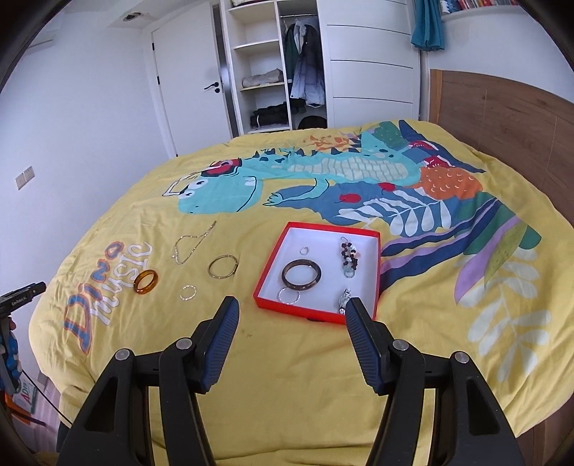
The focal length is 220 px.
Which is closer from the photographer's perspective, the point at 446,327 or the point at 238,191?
the point at 446,327

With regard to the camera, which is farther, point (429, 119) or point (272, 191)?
point (429, 119)

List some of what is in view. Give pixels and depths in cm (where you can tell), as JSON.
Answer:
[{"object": "dark bangle", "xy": [301, 273]}, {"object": "open wardrobe", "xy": [283, 64], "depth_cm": 121.4}, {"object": "white door", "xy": [186, 82], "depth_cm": 158.7}, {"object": "wooden headboard", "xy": [502, 115]}, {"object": "amber bangle", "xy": [146, 282]}, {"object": "yellow dinosaur cover", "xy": [251, 358], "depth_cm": 30.9}]

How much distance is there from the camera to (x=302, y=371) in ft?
0.934

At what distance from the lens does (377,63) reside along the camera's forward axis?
42.79 inches

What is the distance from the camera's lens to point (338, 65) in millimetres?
1141

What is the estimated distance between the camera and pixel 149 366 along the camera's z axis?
0.062 metres

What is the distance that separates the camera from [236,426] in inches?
8.86

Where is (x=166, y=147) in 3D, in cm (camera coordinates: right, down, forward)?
(-149.2, -116.0, 214.2)

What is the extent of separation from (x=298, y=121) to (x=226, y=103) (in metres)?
0.715

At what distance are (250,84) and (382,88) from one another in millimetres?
1006

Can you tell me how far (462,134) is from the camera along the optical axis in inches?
33.15

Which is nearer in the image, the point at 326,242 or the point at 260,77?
the point at 326,242

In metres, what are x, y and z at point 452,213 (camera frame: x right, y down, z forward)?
(0.427, -0.084, 0.473)

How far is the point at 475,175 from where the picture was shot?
472 millimetres

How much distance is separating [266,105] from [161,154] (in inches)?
53.17

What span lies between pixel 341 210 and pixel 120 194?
1.991 meters

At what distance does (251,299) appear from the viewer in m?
0.396
